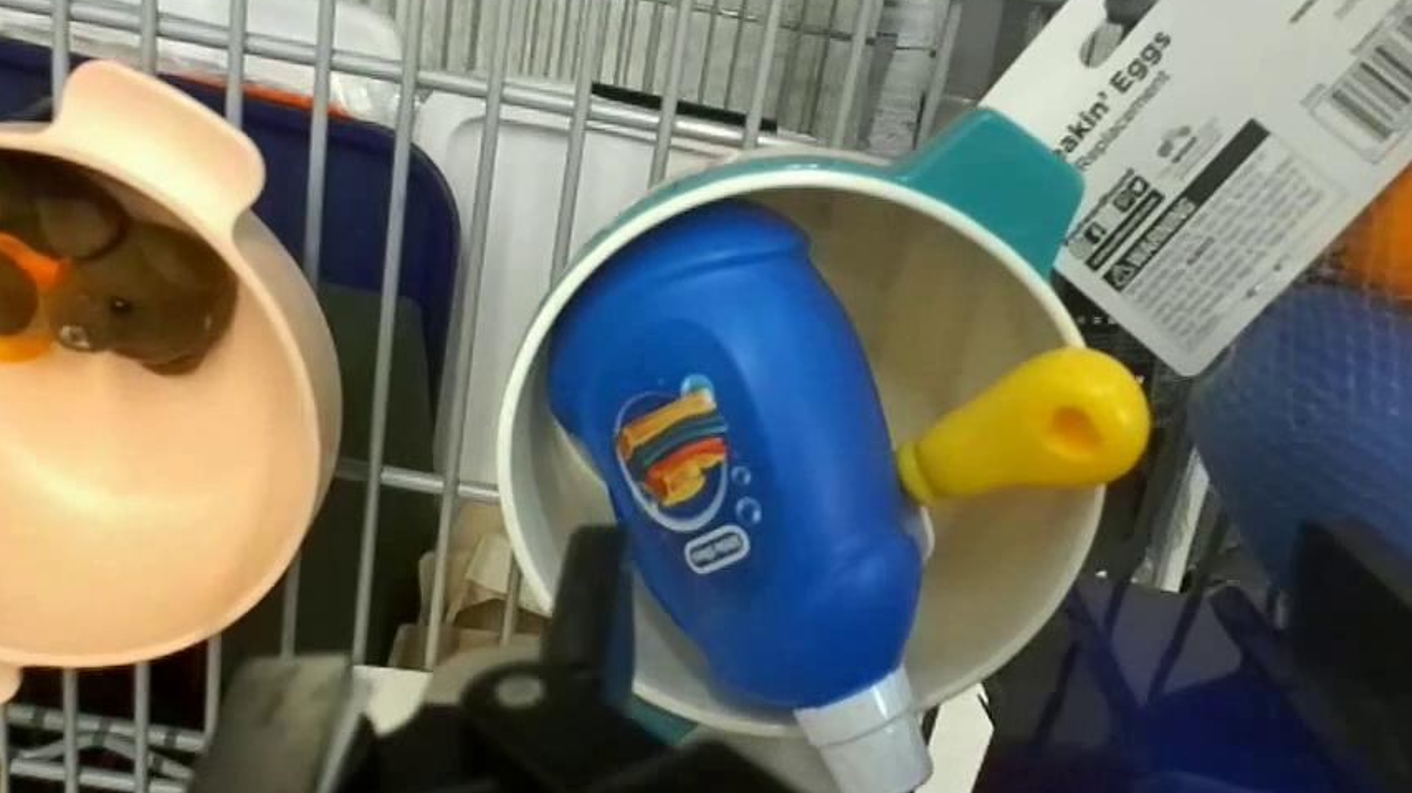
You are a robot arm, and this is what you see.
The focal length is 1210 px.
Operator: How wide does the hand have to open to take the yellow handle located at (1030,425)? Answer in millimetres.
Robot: 24 mm
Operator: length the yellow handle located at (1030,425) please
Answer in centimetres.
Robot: 4.7 cm
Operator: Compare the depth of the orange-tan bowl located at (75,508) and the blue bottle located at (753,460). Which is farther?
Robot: the orange-tan bowl
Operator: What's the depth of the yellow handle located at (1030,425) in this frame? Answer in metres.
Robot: 0.233 m
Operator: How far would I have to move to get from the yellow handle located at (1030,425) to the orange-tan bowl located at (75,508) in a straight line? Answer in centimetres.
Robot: 23.6 cm
